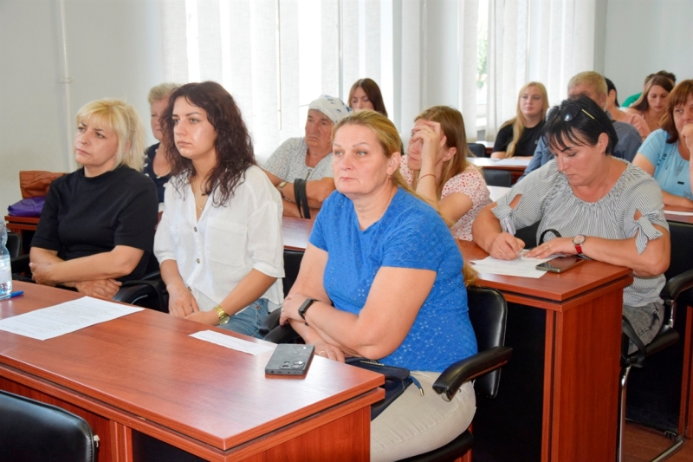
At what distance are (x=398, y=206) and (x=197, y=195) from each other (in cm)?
90

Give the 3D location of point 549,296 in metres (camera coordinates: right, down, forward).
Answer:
(0.59, 0.19, 2.04)

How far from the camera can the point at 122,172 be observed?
283cm

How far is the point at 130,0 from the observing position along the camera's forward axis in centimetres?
441

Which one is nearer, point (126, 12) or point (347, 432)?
point (347, 432)

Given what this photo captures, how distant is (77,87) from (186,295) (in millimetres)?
2331

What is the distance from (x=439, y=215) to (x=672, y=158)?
93.0 inches

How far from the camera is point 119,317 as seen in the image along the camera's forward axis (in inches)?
75.4

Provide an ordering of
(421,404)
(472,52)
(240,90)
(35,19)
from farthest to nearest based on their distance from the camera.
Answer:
1. (472,52)
2. (240,90)
3. (35,19)
4. (421,404)

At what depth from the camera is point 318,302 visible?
6.68 ft

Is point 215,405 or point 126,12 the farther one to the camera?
point 126,12

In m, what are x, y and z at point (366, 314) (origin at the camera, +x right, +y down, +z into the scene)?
(0.05, 0.22, 1.83)

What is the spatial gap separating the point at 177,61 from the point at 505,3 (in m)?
4.49

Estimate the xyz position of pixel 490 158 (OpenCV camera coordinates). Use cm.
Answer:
(130, -65, 634)

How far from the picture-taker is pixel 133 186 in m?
2.77

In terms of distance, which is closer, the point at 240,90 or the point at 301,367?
the point at 301,367

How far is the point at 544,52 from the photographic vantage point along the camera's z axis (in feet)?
27.7

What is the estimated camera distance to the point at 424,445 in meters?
1.76

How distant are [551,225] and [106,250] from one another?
1762 mm

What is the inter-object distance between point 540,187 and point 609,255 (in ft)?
1.57

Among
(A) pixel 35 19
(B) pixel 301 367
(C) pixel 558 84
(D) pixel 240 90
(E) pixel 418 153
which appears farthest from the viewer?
(C) pixel 558 84

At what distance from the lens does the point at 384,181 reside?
6.51 feet

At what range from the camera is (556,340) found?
2076 millimetres
